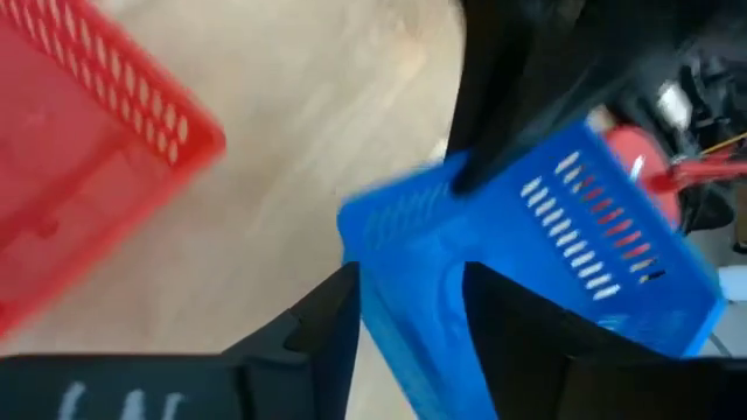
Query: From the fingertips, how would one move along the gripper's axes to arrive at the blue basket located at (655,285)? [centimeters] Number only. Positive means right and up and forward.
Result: 12.9, -4.3, 6.7
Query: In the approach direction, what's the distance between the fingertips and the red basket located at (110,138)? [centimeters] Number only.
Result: 8.6
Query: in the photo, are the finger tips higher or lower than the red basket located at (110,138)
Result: lower
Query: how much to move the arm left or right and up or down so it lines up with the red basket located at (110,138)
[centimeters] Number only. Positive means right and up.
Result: -13.9, 2.6
